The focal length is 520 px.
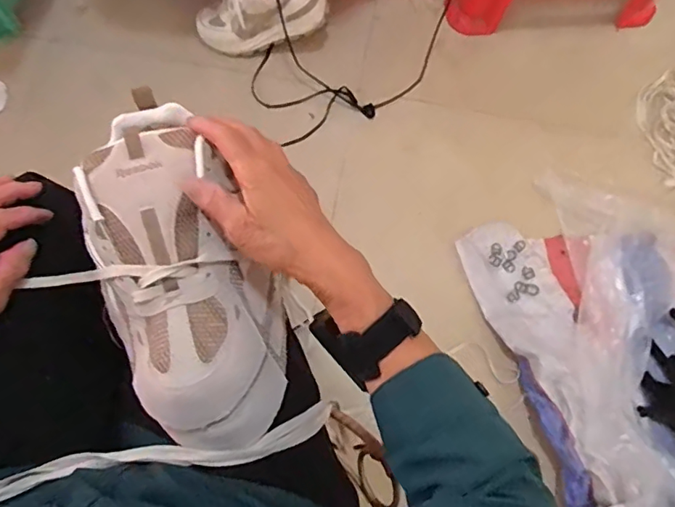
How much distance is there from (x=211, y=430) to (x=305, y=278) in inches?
5.43

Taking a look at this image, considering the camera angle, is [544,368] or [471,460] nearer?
[471,460]

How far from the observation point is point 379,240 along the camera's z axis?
36.41 inches

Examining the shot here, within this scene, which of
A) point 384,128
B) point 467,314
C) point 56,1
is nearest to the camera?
point 467,314

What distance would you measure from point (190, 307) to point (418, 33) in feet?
2.67

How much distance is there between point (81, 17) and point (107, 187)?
96.8 centimetres

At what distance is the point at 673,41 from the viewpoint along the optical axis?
1184 mm

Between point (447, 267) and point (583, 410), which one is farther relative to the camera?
point (447, 267)

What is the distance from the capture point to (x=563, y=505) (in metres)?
0.75

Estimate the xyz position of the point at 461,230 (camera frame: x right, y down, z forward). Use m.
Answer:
(0.218, -0.040, 0.914)

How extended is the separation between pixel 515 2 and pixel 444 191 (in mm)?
391

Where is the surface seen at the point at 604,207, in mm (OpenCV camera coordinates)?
(428, -74, 836)

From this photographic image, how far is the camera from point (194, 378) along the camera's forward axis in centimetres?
36.3

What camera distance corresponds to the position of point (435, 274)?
0.90m

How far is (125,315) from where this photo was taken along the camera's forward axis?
406mm

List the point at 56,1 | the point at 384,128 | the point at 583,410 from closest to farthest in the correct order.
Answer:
1. the point at 583,410
2. the point at 384,128
3. the point at 56,1

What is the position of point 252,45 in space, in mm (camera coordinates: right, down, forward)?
(-161, -393, 984)

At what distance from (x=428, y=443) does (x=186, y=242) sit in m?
0.22

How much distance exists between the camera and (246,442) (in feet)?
1.31

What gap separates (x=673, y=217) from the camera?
906mm

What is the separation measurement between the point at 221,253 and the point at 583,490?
664mm

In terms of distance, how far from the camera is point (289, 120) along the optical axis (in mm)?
970
